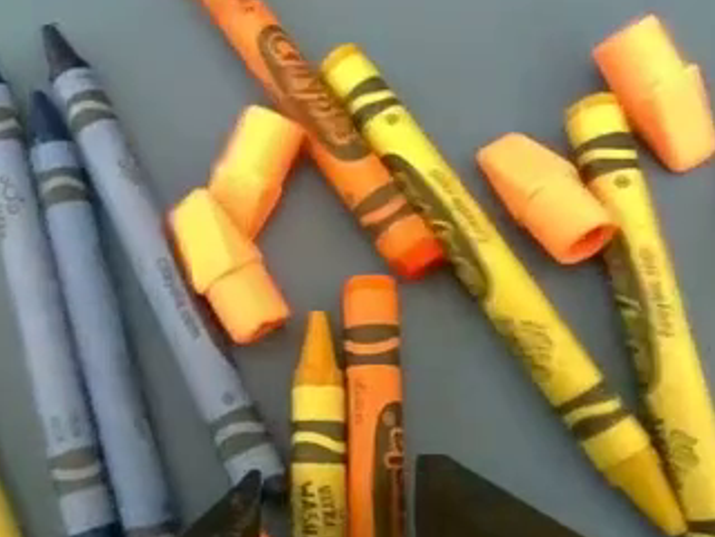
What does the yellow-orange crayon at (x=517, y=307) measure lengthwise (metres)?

0.093

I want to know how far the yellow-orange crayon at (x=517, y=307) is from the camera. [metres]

0.112

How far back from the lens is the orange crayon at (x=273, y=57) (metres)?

0.123

